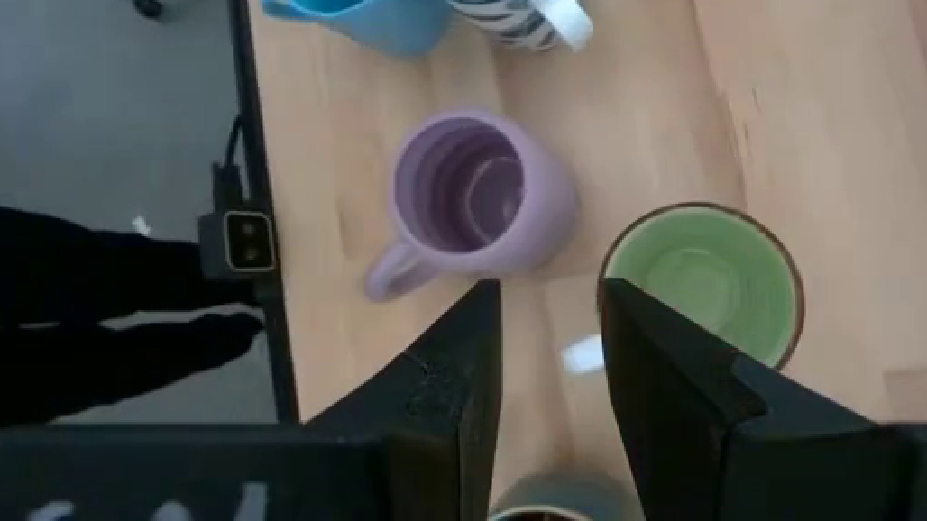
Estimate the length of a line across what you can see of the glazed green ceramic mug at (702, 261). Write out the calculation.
True size ≈ 8.1 cm
Opposite edges: (631, 223), (803, 315)
Size in the image = sqrt((803 - 631)^2 + (315 - 223)^2) = 195 px
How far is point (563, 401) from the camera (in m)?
0.374
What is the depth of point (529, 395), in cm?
38.1
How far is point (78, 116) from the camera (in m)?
1.687
